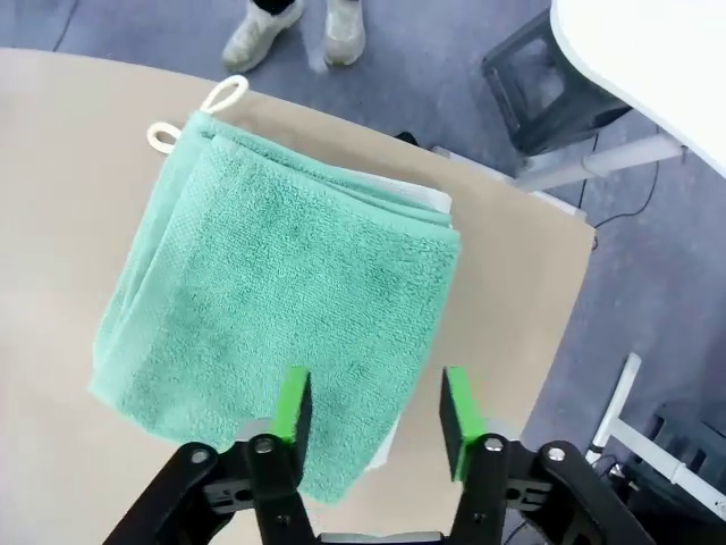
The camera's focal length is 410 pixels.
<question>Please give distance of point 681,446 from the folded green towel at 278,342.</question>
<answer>174.1 cm</answer>
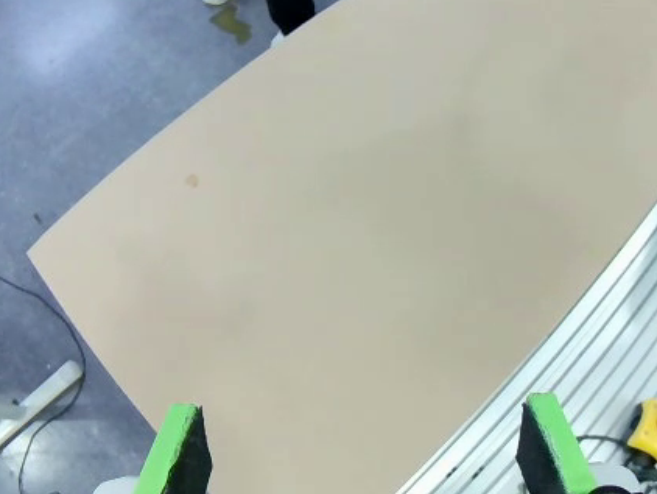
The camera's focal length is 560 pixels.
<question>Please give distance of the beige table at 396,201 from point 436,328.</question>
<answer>18.3 cm</answer>
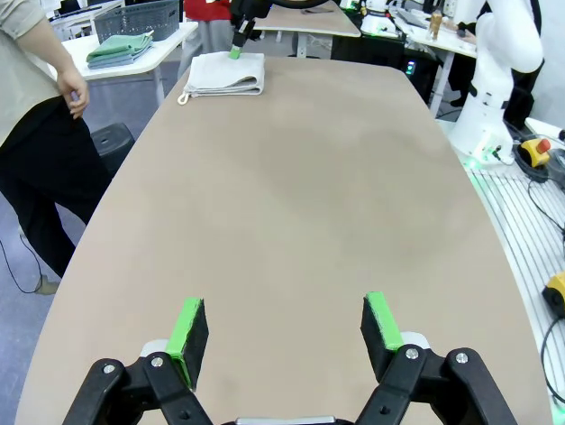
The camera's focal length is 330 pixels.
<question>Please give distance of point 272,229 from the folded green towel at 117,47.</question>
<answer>83.1 cm</answer>
